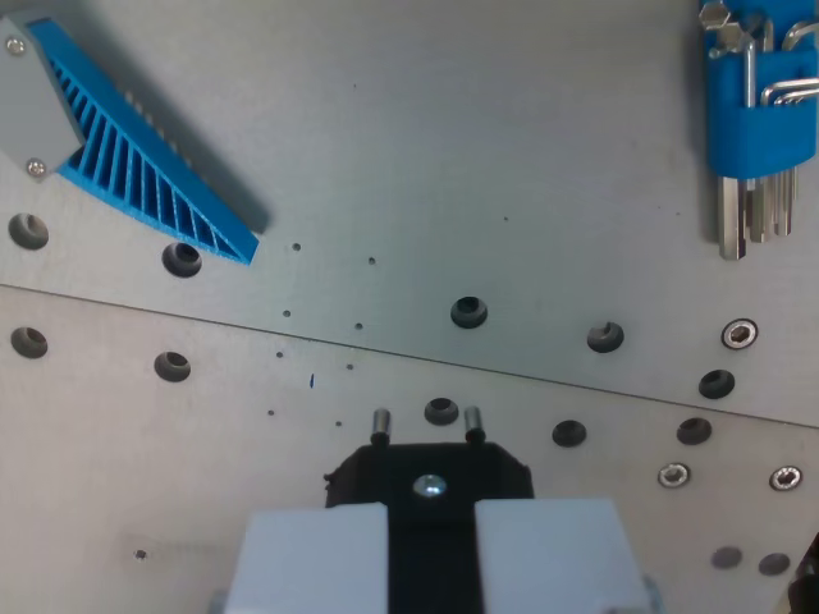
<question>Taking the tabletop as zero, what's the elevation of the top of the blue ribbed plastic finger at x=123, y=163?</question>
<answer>33 mm</answer>
